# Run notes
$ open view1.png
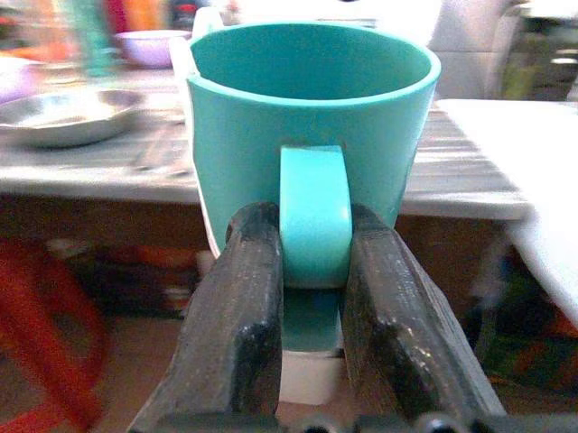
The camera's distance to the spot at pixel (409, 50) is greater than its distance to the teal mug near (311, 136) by 3.8 cm.
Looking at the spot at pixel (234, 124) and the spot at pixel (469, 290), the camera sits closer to the spot at pixel (234, 124).
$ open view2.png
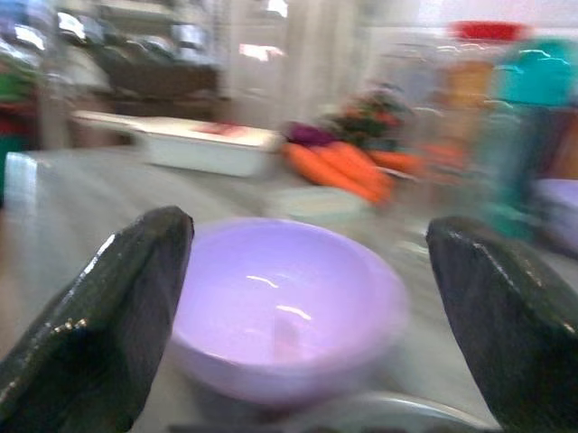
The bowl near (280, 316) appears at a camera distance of 24.3 cm.
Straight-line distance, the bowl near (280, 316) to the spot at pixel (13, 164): 54.9 cm.
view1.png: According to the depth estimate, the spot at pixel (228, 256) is 7.0 cm from the camera.
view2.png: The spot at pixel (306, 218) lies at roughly 34.4 cm from the camera.
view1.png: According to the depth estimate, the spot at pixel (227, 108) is 8.4 cm from the camera.
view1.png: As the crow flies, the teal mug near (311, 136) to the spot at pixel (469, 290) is 34.2 cm.
